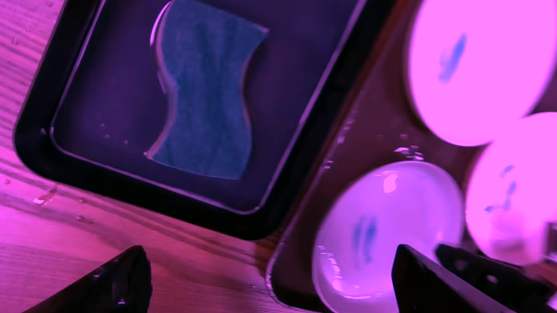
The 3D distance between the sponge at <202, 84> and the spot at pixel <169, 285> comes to 18.5 cm.
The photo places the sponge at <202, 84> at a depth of 21.5 cm.
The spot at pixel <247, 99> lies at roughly 24.7 cm from the camera.
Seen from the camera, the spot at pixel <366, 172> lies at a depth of 30.6 cm.
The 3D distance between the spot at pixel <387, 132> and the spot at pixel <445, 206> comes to 13.0 cm.
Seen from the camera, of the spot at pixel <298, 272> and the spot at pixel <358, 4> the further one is the spot at pixel <298, 272>.
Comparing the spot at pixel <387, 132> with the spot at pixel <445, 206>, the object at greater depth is the spot at pixel <445, 206>.
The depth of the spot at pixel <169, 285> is 27.2 cm.
